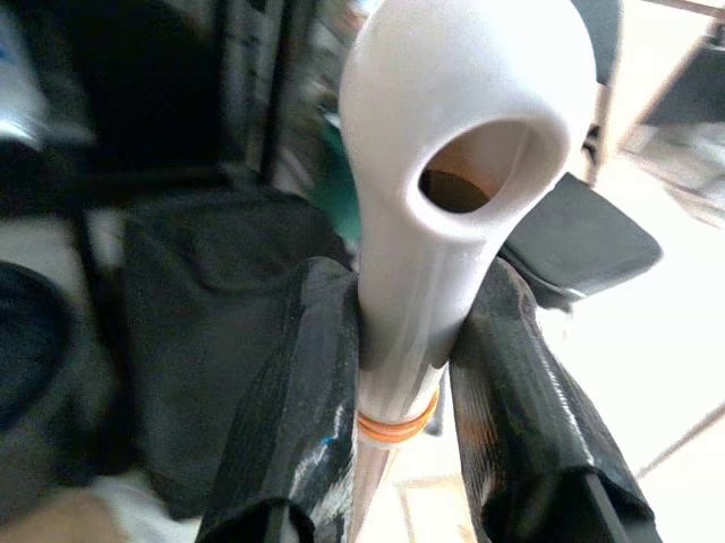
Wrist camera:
(1) Who's closer to the camera, pixel [525, 209] or pixel [291, 104]?
Solution: pixel [525, 209]
(2) Q: distance between pixel [291, 104] and pixel [232, 152] (centimetres)?
Solution: about 22.1 centimeters
(3) What is the distance between the camera and pixel [436, 339] (centimetres)?
Solution: about 8.3 centimeters
